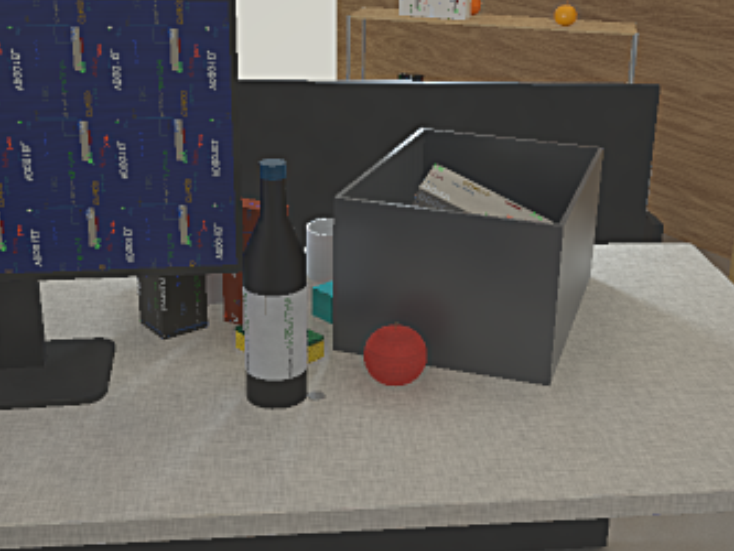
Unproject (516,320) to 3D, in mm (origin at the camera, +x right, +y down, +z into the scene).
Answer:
(193, 58, 1285)

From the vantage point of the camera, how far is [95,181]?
4.039 ft

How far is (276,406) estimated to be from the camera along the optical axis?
124.4cm

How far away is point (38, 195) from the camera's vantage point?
122.8 cm

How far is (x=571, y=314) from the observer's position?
1449 mm

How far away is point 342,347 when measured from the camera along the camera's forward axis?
1.387 meters

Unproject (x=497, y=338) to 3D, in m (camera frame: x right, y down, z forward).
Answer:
(0.170, 0.081, 1.304)

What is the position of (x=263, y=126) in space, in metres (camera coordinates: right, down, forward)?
(-0.196, -0.285, 1.945)

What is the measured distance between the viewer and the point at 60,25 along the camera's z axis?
1.157 metres

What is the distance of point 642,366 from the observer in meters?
1.355

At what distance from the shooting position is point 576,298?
1.479 metres

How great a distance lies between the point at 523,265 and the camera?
4.117 feet
